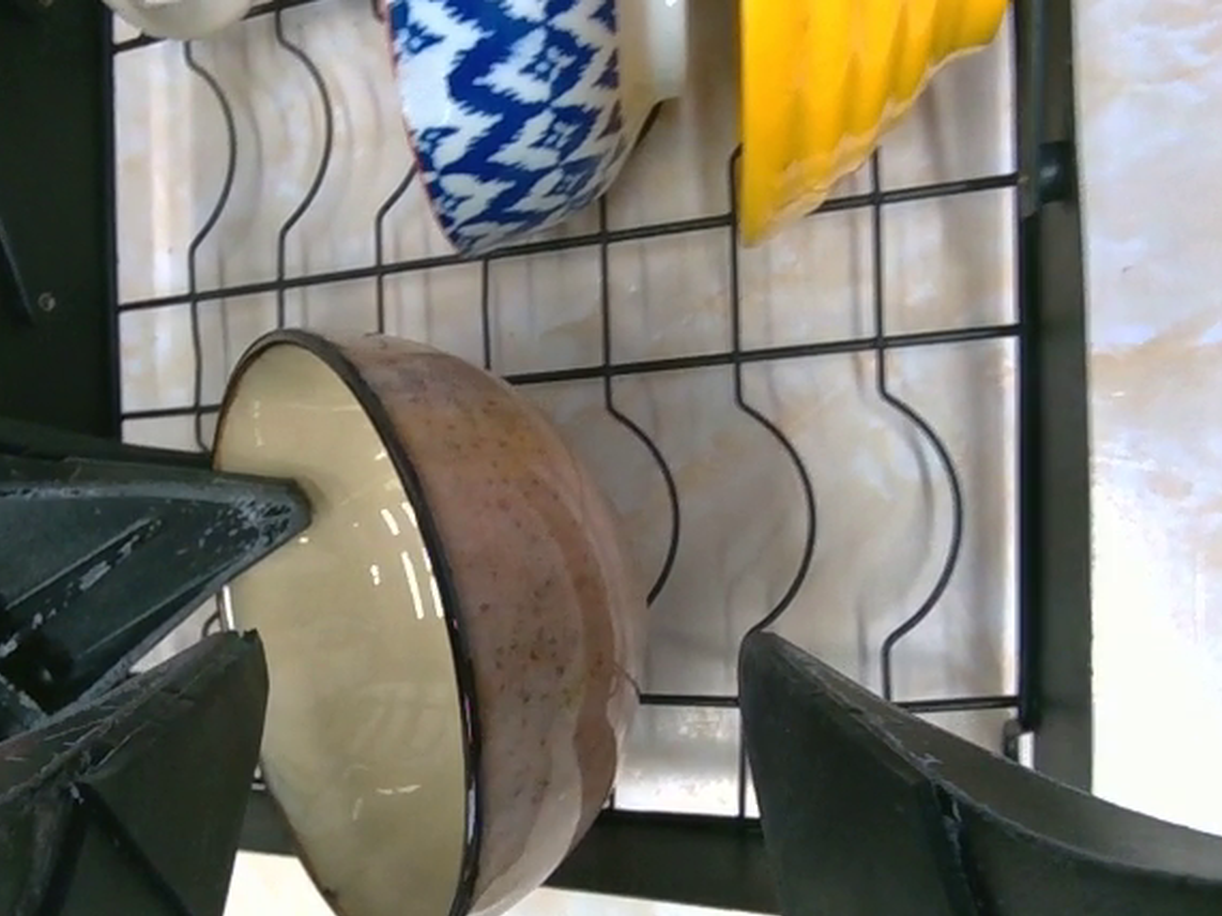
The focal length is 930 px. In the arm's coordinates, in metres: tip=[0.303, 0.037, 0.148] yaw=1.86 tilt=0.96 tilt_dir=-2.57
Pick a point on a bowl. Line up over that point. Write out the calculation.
Bowl: pixel (446, 611)
Spot straight below the gripper: (522, 640)
Gap right in the image ≈ -0.010 m
Gap up in the image ≈ 0.006 m
Image right, in the arm's axes = (cos(yaw), sin(yaw)) = (cos(1.86), sin(1.86)) = (-0.285, 0.958)
Image up, in the arm's axes = (-sin(yaw), cos(yaw)) = (-0.958, -0.285)
Move = gap right * image right + gap up * image up = -0.010 * (-0.285, 0.958) + 0.006 * (-0.958, -0.285) = (-0.003, -0.011) m
Goal = tip + move = (0.303, 0.037) + (-0.003, -0.011) = (0.300, 0.026) m
Length of the move = sqrt((-0.003)^2 + (-0.011)^2) = 0.011 m
Lined up already (within 0.02 m)? 0.011 < 0.02, so yes
